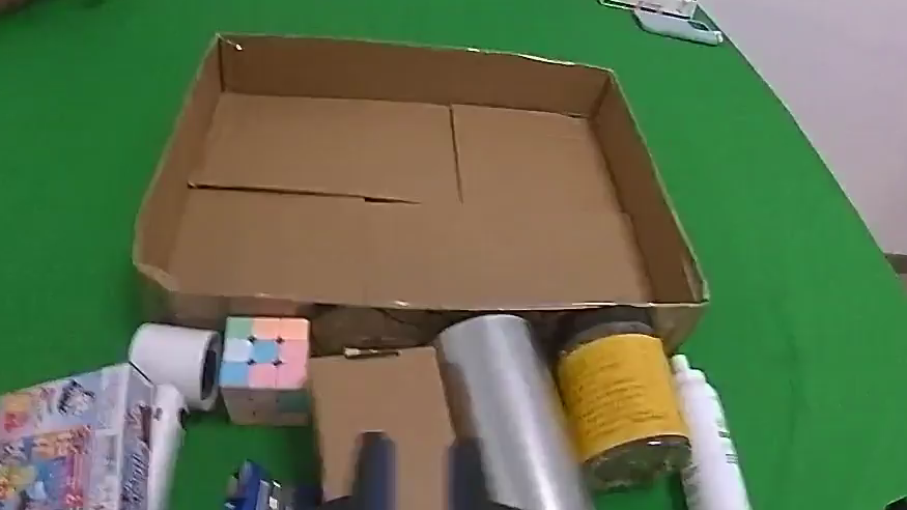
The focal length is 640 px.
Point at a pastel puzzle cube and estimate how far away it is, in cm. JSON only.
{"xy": [265, 368], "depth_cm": 39.2}
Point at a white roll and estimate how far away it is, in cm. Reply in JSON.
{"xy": [179, 361], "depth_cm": 39.7}
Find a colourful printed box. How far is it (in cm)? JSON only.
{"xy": [58, 506], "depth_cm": 32.3}
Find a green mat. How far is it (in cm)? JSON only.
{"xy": [1, 190], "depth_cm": 59.0}
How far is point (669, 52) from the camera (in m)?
0.817
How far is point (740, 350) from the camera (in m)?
0.469
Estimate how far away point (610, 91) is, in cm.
62.4
